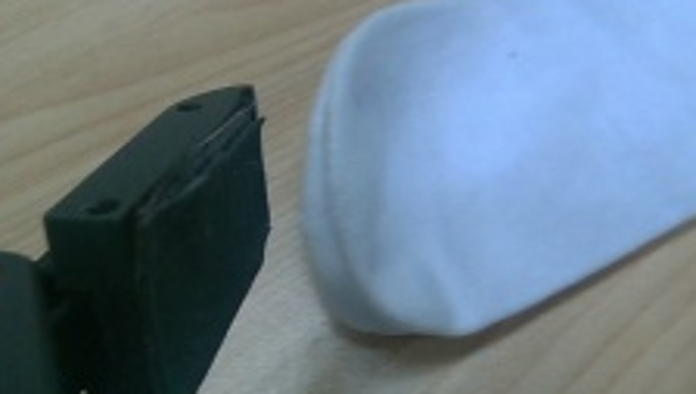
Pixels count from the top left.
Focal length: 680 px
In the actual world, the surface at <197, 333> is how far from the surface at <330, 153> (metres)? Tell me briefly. approx 0.072 metres
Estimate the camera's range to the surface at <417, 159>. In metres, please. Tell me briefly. 0.164 metres.
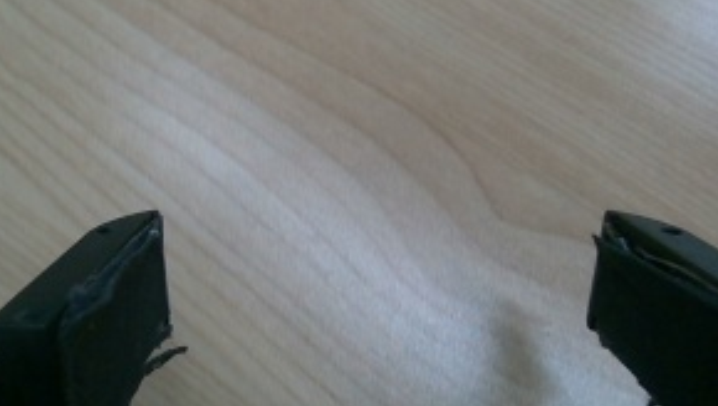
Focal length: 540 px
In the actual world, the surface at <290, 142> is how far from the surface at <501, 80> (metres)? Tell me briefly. approx 0.063 metres
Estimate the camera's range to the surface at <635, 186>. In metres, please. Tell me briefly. 0.143 metres.
